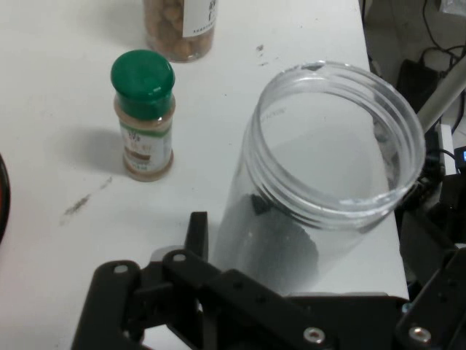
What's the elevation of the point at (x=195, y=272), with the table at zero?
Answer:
0.170 m
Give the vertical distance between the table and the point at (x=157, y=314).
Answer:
0.163 m
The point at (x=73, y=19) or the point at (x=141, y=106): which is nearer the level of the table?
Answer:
the point at (x=73, y=19)
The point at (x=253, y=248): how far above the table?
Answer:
0.116 m
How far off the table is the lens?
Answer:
0.297 m
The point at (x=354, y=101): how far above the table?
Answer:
0.176 m
